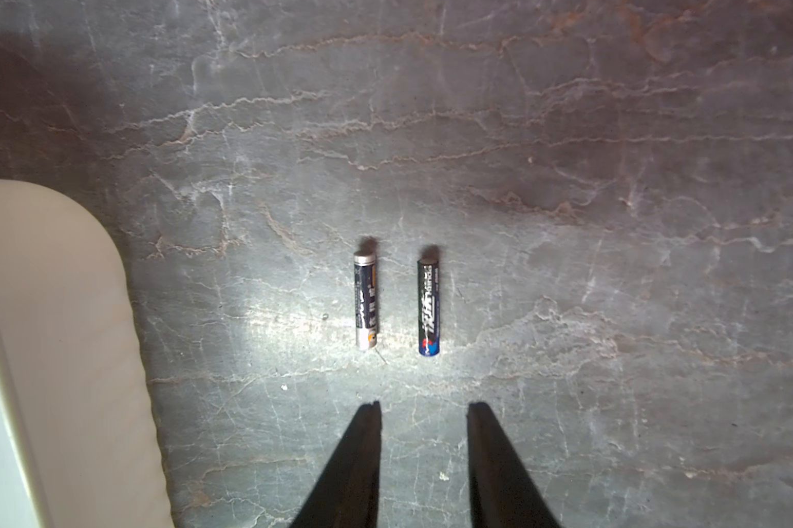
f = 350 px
Based on this wrist cam shot, is the battery near (x=364, y=258) left of where the TCP is now?
yes

How much more forward travel do the fingers need to be level with the battery near (x=364, y=258) (centimeters)?
Roughly 6.7 cm.

How far is the battery near (x=364, y=258) from the tool's pointing line, up or down, in the wrist camera image (centimeters)?
0.9 cm up in the tool frame.

